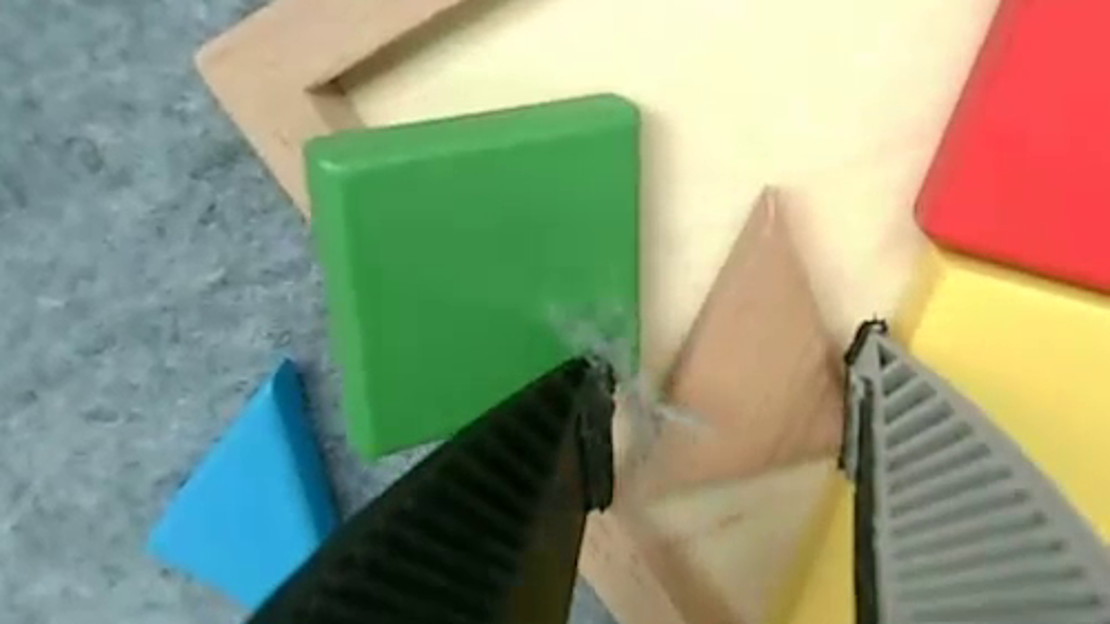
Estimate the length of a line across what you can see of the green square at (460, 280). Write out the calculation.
Real size ≈ 3.5 cm
Edge pixels: (326, 300), (638, 255)
Size in pixels = √((638 − 326)² + (300 − 255)²) = 315 px
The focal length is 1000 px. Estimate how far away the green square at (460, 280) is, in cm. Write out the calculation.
Depth = focal length × real size ÷ size in pixels = 1000 × 3.5 ÷ 315 = 11.1 cm
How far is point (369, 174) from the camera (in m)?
0.100
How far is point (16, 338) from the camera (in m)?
0.134
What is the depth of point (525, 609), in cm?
9.5
